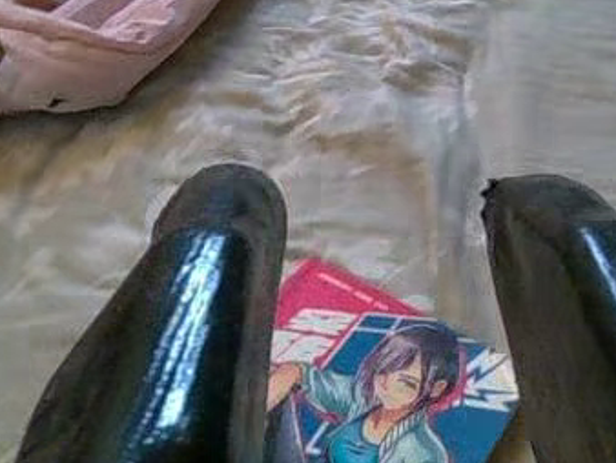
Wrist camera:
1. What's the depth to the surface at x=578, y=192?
Roughly 8.5 cm from the viewpoint.
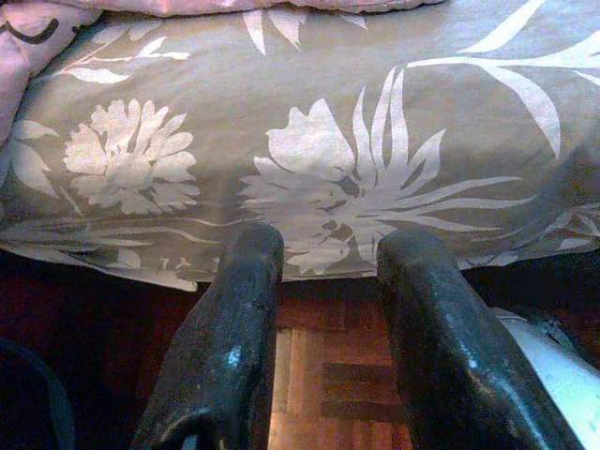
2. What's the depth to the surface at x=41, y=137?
Roughly 25.8 cm from the viewpoint.
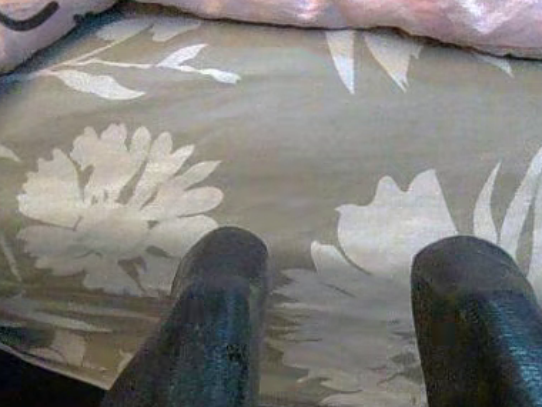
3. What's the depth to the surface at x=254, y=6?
Roughly 25.6 cm from the viewpoint.
